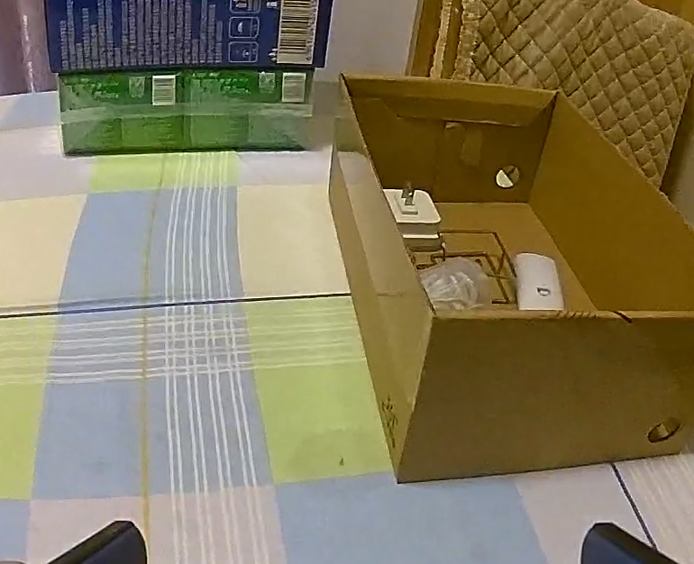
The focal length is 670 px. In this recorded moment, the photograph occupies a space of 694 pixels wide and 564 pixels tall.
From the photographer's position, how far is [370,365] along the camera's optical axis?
465mm

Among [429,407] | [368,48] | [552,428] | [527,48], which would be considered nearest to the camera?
[429,407]

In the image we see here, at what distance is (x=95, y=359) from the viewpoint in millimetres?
449

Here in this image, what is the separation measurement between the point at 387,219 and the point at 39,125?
1.751 feet

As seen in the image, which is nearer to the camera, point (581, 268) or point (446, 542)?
point (446, 542)

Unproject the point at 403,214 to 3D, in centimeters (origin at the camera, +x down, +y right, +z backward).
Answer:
(-5.9, 4.8, -58.1)

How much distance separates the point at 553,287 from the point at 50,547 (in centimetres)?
41.6

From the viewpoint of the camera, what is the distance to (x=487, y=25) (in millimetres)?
832

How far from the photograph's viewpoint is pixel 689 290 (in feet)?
1.384

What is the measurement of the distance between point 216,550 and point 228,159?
0.450 meters

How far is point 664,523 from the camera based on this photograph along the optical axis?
37.7 centimetres

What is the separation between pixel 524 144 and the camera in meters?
0.636

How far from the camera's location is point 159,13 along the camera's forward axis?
598mm

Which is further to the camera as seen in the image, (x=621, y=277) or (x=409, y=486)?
(x=621, y=277)

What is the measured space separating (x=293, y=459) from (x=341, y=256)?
0.721ft

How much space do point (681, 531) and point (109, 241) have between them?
19.65 inches

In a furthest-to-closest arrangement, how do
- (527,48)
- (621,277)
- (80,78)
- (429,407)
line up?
(527,48)
(80,78)
(621,277)
(429,407)

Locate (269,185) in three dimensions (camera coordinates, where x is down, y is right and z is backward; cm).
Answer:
(-9.6, -7.6, -65.7)

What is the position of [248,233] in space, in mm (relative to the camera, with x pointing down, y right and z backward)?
(-43, -87, -590)

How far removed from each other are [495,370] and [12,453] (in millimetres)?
294

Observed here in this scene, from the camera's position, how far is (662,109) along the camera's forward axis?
945 millimetres

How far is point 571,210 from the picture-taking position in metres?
0.593

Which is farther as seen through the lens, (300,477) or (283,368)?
(283,368)
